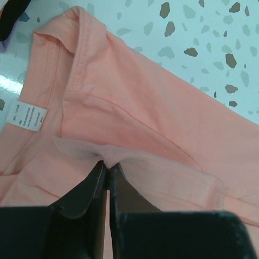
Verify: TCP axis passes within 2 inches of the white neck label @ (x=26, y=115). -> No
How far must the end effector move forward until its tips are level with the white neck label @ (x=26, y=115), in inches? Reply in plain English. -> Approximately 3.0 inches.
